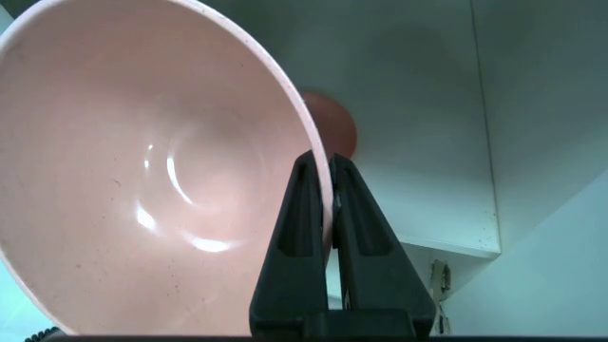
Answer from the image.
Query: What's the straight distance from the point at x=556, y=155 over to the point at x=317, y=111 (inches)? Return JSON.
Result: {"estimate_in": 9.5}
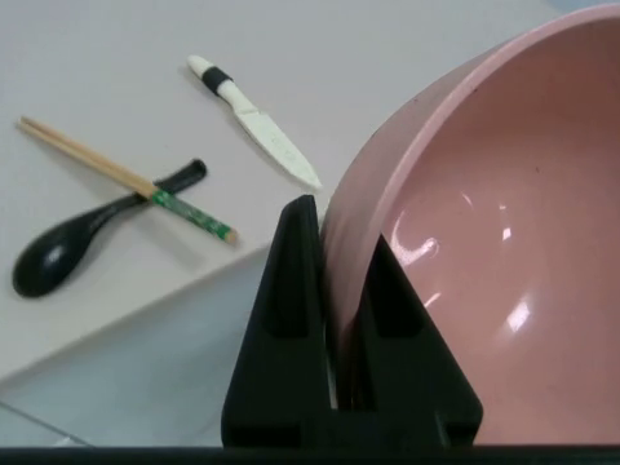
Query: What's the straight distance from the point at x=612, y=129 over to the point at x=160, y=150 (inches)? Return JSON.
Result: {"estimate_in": 13.4}
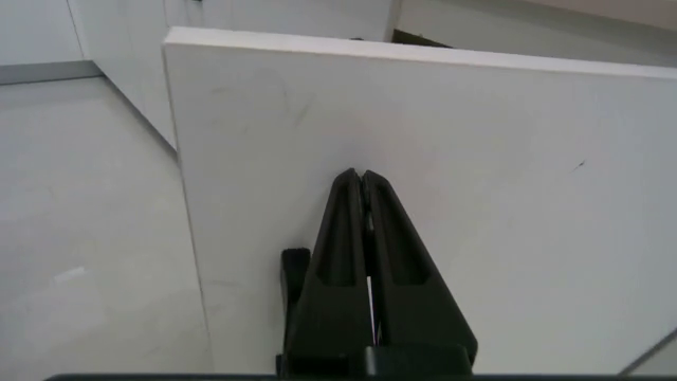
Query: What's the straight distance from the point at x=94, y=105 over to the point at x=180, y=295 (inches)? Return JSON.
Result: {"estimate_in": 52.2}
